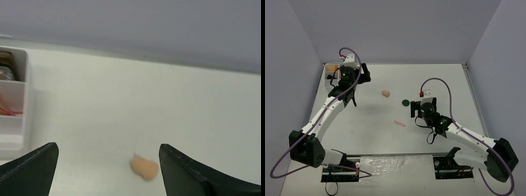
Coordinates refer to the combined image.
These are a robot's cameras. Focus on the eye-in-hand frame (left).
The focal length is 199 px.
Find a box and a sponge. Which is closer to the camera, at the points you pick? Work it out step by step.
Box: at (26, 101), depth ≈ 31.7 cm
Sponge: at (144, 167), depth ≈ 38.6 cm
Depths: 31.7 < 38.6
Closer to the camera: box
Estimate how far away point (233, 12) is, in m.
0.435
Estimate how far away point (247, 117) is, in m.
0.534
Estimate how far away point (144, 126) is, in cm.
45.6
